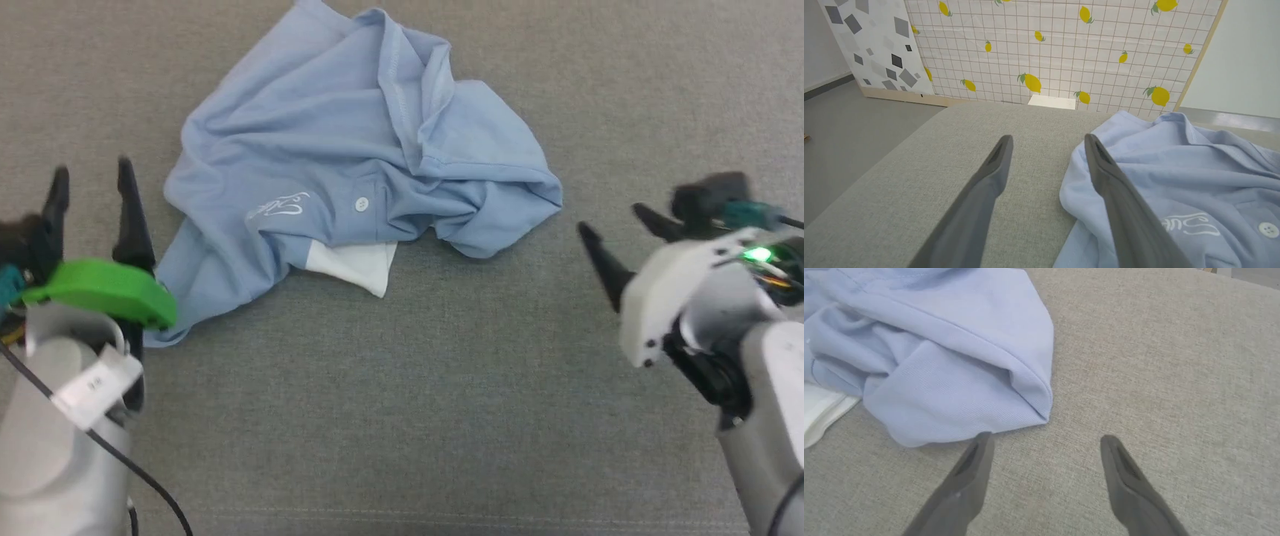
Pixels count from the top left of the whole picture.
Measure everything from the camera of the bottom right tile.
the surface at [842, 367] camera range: 19 centimetres
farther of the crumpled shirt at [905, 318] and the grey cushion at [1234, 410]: the grey cushion
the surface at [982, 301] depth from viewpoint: 20 centimetres
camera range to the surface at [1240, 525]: 16 centimetres
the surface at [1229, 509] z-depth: 16 centimetres
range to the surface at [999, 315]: 19 centimetres
